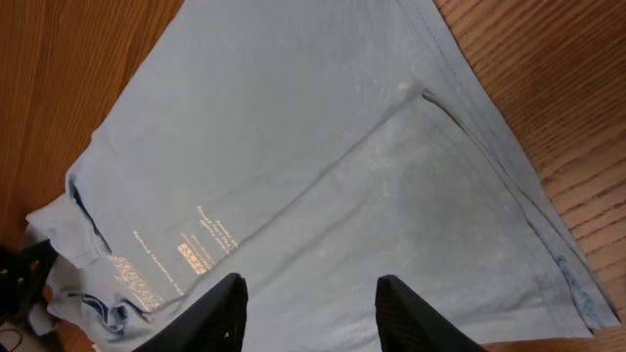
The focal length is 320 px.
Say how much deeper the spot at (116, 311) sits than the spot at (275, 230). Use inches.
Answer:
7.4 inches
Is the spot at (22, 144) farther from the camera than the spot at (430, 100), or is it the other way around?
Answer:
The spot at (22, 144)
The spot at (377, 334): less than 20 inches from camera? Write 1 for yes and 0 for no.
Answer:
1
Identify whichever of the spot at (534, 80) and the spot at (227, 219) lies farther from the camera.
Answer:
The spot at (227, 219)
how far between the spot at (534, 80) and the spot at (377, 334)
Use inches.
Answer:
9.3 inches
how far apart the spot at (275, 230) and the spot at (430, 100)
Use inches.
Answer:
6.8 inches
